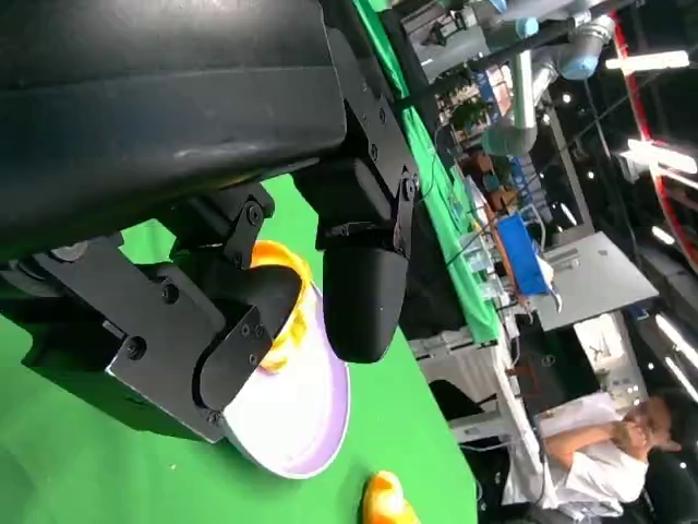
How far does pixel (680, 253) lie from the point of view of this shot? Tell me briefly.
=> Around 5.40 meters.
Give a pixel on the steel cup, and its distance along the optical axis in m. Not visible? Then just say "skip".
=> skip
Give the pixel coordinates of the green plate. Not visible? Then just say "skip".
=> skip
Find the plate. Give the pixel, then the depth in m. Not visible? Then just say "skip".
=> (300, 419), 0.37 meters
